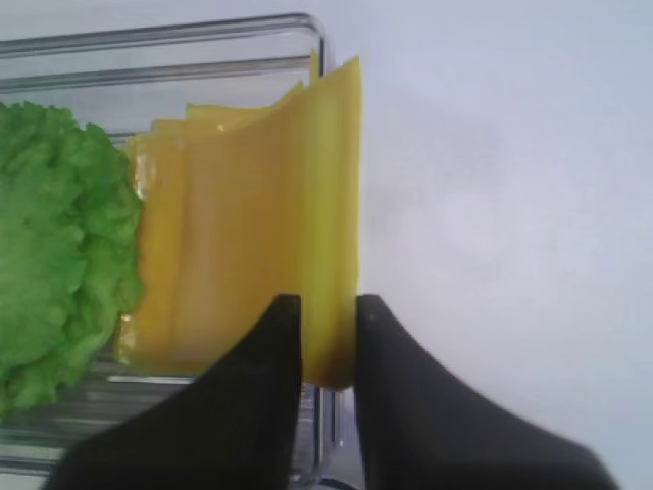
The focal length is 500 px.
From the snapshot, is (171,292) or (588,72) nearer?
(171,292)

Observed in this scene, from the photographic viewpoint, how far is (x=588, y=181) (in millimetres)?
194

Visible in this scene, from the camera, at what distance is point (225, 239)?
6.66 inches

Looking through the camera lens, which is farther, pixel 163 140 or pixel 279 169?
pixel 163 140

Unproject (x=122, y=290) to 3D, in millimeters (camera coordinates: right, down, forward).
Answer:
(-73, 22, 178)

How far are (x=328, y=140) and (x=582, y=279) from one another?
0.385 ft

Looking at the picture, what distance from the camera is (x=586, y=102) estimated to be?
0.198 meters

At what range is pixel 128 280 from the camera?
0.179 metres

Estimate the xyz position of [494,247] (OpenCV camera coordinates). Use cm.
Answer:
(6.5, 0.7, 19.6)

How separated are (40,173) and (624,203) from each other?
222 mm

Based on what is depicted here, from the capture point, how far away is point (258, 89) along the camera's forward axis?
213mm

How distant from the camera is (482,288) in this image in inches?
7.64

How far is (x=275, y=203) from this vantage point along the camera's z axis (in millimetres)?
156

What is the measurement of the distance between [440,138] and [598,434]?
12.5 centimetres

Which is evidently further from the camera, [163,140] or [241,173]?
[163,140]

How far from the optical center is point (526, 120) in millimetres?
201

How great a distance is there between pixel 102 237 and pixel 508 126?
0.162 meters

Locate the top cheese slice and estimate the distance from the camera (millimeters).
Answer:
(327, 204), 133 millimeters
